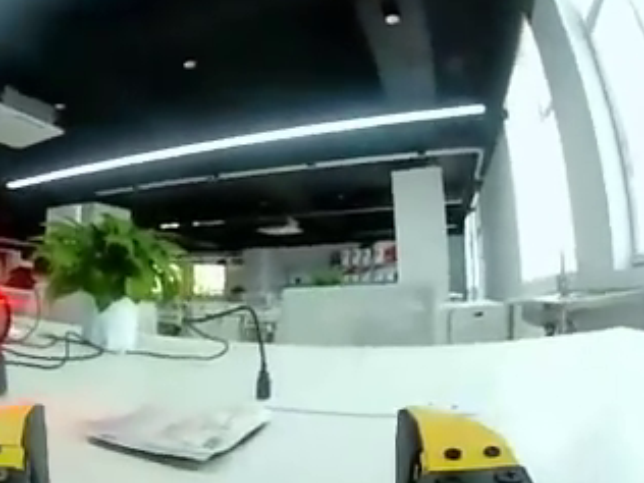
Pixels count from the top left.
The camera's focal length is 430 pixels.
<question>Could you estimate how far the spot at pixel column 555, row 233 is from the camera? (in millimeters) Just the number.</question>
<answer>2762</answer>
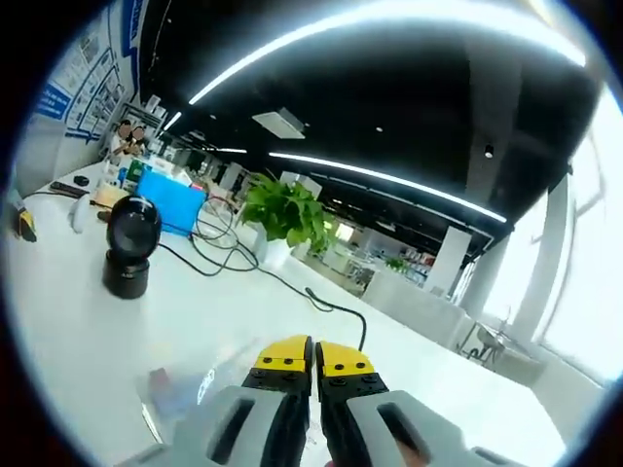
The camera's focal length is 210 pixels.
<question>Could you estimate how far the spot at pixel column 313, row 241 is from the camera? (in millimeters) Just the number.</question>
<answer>691</answer>
